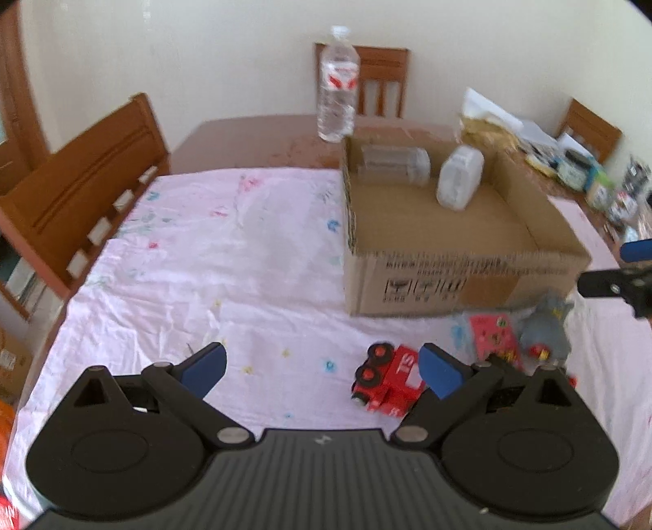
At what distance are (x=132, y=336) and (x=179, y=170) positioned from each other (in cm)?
33.5

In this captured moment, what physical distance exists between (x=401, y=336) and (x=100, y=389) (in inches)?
8.95

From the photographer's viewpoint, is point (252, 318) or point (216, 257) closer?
point (252, 318)

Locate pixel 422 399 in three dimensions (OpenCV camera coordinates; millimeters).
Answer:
(74, 93, 203)

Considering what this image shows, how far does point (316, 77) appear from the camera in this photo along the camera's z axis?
108.2cm

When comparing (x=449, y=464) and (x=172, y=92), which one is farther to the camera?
(x=172, y=92)

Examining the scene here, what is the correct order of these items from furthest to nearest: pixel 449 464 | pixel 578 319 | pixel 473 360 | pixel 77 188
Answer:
pixel 77 188
pixel 578 319
pixel 473 360
pixel 449 464

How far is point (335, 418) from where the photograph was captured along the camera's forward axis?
205 mm

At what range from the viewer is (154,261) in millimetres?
306

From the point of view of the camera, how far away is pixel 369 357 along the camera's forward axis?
0.689ft

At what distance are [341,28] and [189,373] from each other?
533 mm

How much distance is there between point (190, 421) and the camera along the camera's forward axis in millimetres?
62

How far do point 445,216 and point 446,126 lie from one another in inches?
16.76

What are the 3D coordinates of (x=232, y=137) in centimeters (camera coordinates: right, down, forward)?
(-18.2, -27.5, 55.1)

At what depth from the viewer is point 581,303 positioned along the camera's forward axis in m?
0.269

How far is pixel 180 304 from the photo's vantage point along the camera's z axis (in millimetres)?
267

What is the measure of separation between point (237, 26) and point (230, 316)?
125.2 centimetres

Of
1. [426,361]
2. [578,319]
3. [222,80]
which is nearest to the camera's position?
[426,361]

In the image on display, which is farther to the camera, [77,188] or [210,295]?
[77,188]

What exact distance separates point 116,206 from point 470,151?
1.900 feet

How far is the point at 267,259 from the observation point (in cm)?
30.9

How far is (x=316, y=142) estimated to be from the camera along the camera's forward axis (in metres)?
0.522

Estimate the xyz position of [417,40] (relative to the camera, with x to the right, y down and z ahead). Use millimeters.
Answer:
(396, -969, 939)
